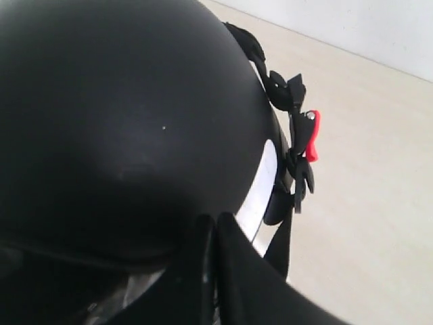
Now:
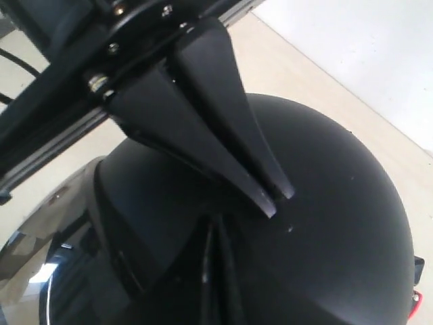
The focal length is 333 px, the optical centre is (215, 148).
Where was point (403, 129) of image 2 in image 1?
[422, 77]
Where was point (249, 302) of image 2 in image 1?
on the gripper
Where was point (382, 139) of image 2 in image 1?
[398, 93]
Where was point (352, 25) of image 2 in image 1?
out of view
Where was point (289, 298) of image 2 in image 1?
on the gripper
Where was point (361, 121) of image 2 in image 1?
[371, 80]
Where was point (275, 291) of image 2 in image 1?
on the gripper
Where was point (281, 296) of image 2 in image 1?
on the gripper
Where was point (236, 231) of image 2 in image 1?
on the gripper
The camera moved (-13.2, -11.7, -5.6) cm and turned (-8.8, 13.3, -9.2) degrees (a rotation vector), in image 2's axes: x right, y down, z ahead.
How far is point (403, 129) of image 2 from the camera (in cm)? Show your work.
Same point in image 1: (422, 77)
Lens distortion: small
Corrected for the turn = (422, 77) rotated by (8.8, -13.3, 9.2) degrees = (344, 59)
Disparity in y = 59 - 129 = -70 px
Pixels from centre = 59 - 148 = -89 px
Depth = (focal length · move down - pixels from centre · move ahead) / disparity = (333 · (-11.7) - (-89) · (-5.6)) / (-70) = (-3896.1 - 498.4) / (-70) = -4394.5 / (-70) = 62.8 cm
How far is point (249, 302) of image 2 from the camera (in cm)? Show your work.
Same point in image 1: it moves with the camera, so can't triangulate
Estimated depth ≈ 6.6 cm
